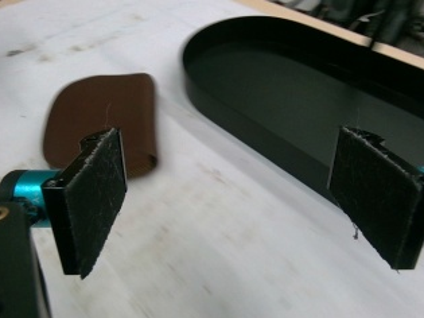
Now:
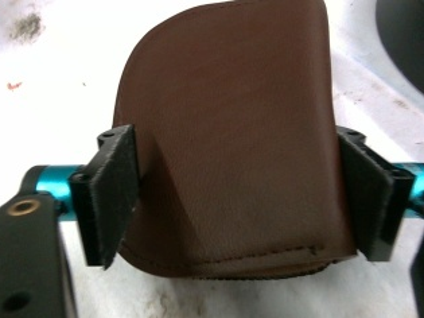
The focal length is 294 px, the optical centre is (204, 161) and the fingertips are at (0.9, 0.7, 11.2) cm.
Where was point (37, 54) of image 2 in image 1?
out of view
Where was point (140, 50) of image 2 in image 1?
[58, 98]
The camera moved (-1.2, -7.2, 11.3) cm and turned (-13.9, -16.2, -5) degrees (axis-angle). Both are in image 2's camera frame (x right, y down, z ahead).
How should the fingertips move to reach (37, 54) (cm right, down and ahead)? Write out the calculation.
Match in image 1: out of view, so can't triangulate
Depth ≈ 18.6 cm
Right of the camera = (x − centre x) × depth / focal length = (37 − 204) × 18.6 / 294 = -10.6 cm
Down from the camera = (y − centre y) × depth / focal length = (54 − 161) × 18.6 / 294 = -6.8 cm
From the fingertips = (right, down, depth) − fingertips = (-10.6, -6.8, 18.6) − (0.9, 0.7, 11.2) = (-11.5, -7.5, 7.4) cm
Between the fingers? no
